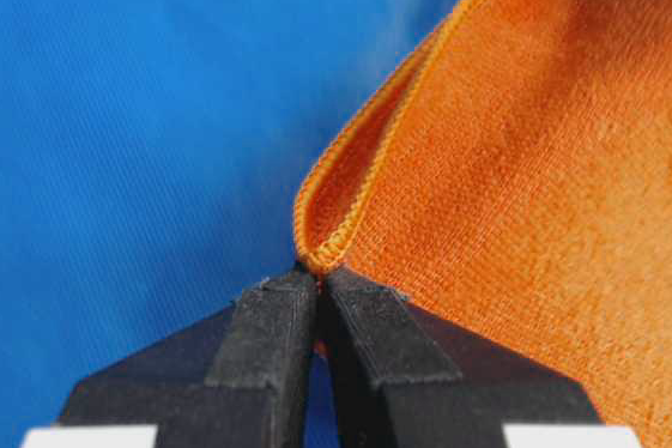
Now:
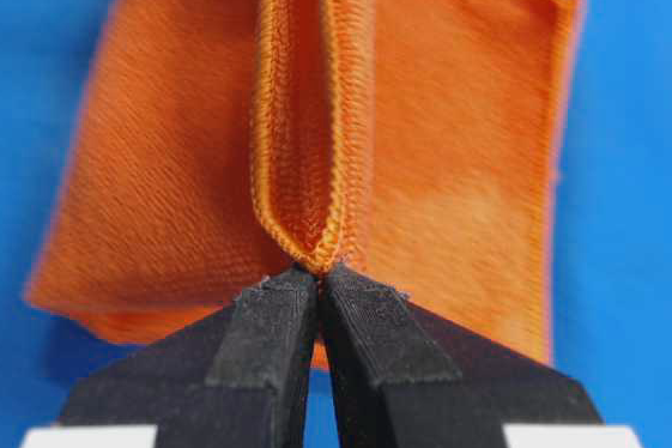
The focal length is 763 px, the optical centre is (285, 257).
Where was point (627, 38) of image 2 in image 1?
out of view
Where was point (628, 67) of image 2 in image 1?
out of view
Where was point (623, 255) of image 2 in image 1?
out of view
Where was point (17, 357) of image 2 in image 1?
out of view
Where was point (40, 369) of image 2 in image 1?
out of view
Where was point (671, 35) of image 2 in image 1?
out of view
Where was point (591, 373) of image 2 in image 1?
out of view
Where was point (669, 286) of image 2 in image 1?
out of view
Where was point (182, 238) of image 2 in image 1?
out of view
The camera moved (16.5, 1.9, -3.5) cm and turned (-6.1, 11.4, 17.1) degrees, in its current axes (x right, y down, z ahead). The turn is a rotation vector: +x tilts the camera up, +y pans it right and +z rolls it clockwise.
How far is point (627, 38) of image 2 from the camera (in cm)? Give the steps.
In image 1: out of view, so can't triangulate
Estimated depth ≈ 27.4 cm
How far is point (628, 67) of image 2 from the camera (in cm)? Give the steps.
In image 1: out of view, so can't triangulate
Estimated depth ≈ 27.0 cm
